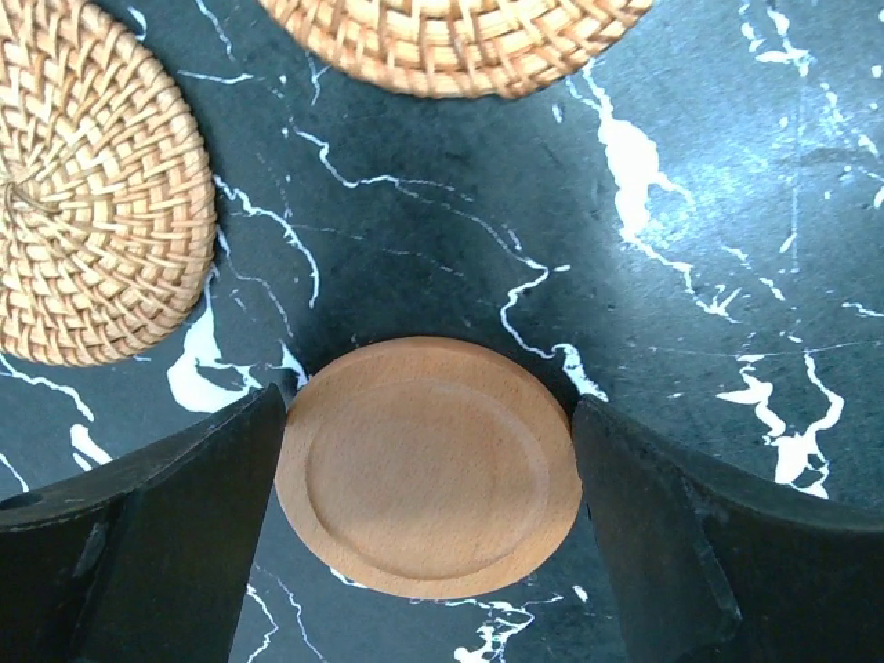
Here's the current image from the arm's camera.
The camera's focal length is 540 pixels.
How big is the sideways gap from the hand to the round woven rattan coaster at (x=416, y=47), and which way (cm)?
left: 0.2cm
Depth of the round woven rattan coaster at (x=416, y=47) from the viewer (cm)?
11.5cm
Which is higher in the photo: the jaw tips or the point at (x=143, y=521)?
the jaw tips
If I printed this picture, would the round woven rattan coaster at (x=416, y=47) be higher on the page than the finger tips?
yes
